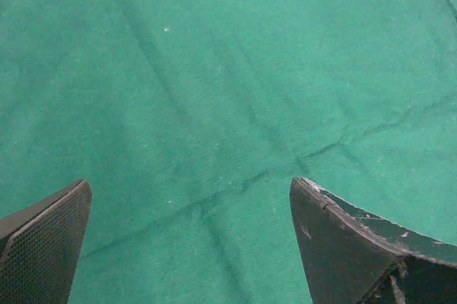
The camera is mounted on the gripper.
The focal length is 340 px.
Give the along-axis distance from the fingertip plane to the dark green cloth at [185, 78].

The dark green cloth at [185, 78]: 16.2 cm.

